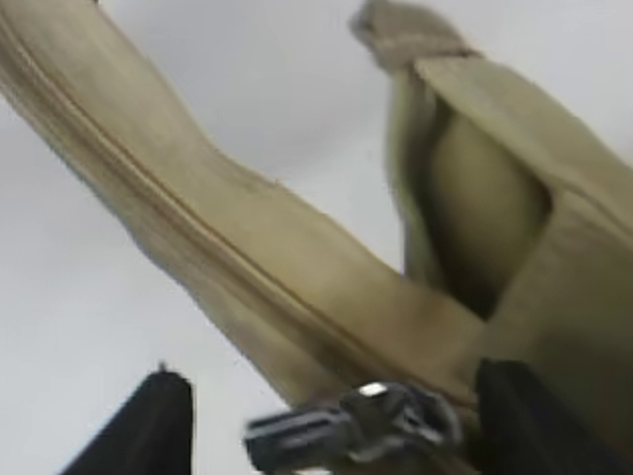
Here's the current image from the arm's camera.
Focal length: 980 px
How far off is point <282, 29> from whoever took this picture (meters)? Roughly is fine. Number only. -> 0.33
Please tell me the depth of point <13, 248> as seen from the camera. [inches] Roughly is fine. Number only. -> 14
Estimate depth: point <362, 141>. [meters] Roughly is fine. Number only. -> 0.32
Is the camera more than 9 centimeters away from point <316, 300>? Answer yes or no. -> Yes
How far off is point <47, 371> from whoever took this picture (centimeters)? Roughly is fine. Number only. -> 36
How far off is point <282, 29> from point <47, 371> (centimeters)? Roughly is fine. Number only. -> 15
